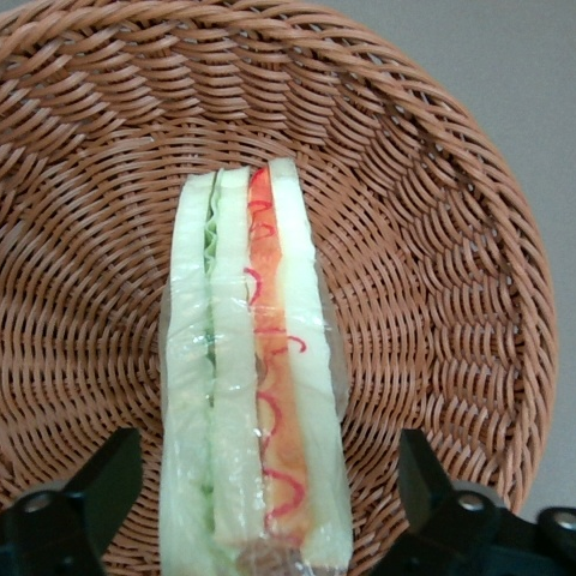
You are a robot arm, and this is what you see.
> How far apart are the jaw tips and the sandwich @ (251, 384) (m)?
0.041 meters
